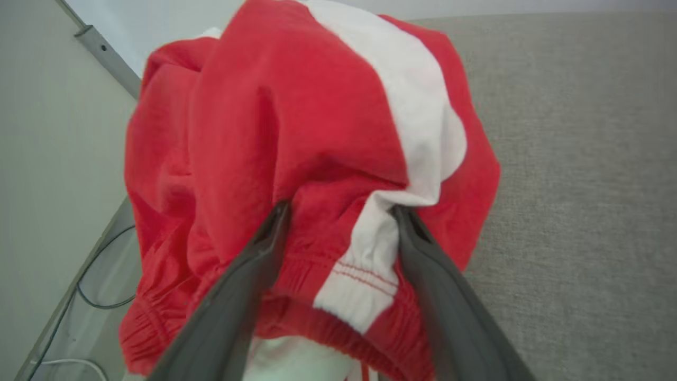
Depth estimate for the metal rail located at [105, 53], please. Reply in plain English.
I'd estimate 583 mm.
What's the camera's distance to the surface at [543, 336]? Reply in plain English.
Depth: 94 mm.
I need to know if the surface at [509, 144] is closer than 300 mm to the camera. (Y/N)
Y
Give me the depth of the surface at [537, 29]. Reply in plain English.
199 mm from the camera.
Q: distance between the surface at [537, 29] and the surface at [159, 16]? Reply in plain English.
I get 661 mm.
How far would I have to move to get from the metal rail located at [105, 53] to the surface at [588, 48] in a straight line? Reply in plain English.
Approximately 891 mm.
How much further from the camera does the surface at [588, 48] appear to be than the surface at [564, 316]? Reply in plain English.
By about 75 mm.
